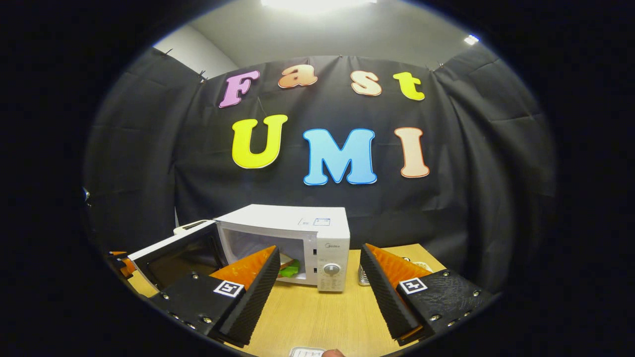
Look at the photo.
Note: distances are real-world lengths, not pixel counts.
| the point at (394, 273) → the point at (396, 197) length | 70 cm |
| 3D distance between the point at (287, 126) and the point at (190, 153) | 67 cm |
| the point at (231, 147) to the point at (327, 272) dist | 81 cm |
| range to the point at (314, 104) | 77 cm |
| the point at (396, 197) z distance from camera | 71 cm |
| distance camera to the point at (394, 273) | 9 cm |
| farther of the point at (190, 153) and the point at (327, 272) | The point at (190, 153) |
